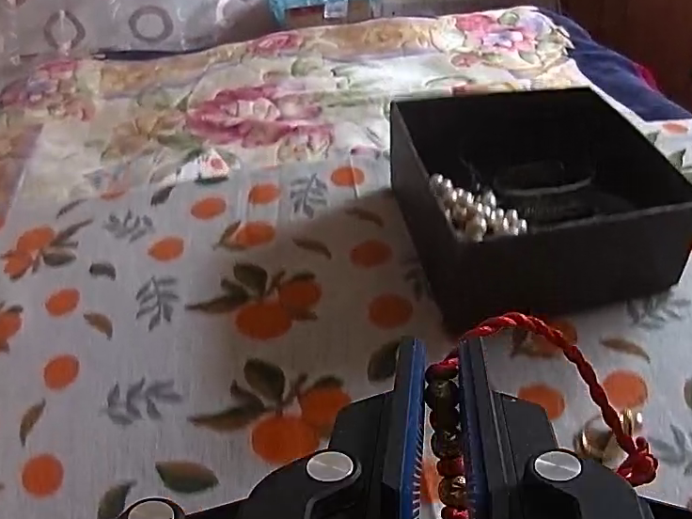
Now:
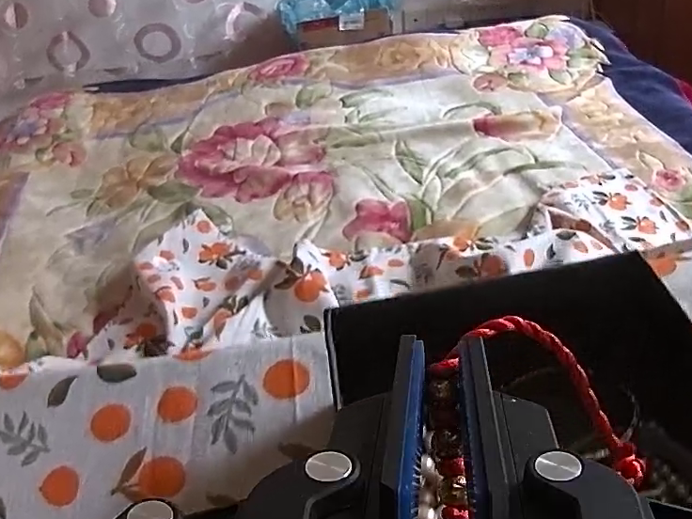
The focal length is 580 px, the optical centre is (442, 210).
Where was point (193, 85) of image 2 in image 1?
[194, 55]
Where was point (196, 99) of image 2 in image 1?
[197, 67]
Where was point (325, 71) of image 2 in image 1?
[317, 47]
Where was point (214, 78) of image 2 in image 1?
[215, 50]
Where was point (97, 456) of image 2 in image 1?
[199, 228]
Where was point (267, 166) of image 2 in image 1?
[269, 121]
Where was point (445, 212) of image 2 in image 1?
hidden
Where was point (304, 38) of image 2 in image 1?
[291, 23]
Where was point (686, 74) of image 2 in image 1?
[646, 67]
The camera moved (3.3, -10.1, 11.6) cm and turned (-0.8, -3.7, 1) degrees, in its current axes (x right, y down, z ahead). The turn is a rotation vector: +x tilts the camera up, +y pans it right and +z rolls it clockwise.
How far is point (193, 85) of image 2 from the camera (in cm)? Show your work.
Same point in image 1: (194, 55)
Lens distortion: too large to triangulate
Depth ≈ 117.9 cm
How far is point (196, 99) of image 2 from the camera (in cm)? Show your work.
Same point in image 1: (197, 67)
Lens distortion: too large to triangulate
Depth ≈ 112.7 cm
